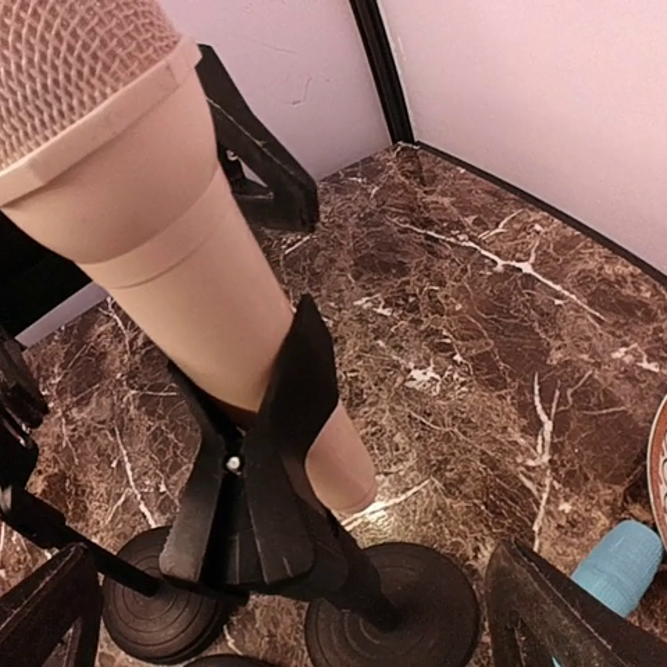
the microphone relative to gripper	left 3.3 cm, up 9.2 cm, forward 0.5 cm
